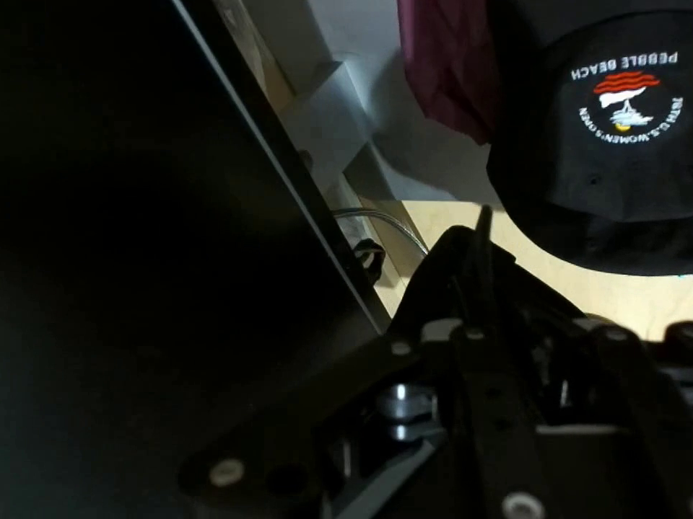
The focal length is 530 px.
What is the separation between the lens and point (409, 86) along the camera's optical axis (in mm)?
404

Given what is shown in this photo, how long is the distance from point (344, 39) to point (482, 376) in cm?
38.3

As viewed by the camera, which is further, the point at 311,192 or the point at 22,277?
the point at 311,192

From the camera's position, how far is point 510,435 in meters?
0.083

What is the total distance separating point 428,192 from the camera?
509 mm

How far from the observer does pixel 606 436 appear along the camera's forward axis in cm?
8.7

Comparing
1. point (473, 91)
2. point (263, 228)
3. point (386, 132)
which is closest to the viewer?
point (263, 228)

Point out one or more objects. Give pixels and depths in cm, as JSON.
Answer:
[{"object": "cap", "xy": [670, 163], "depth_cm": 28.2}, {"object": "maroon cloth", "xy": [449, 65], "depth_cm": 38.1}, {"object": "monitor", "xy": [110, 252], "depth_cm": 22.1}, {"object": "round logo", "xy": [628, 106], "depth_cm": 28.1}]

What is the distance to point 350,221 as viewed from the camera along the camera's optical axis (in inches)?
21.78

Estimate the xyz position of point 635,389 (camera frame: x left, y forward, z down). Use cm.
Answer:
(-5.4, 9.4, 2.4)

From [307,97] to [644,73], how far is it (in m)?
0.238

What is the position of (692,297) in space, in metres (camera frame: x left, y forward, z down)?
(-0.315, 0.456, 0.035)

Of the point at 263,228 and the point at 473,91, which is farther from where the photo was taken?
the point at 473,91

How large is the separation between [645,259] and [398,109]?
9.04 inches

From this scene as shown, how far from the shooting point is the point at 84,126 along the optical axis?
199 millimetres

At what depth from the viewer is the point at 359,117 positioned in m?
0.463

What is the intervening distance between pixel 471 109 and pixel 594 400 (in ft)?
1.112

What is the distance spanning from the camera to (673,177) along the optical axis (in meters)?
0.283
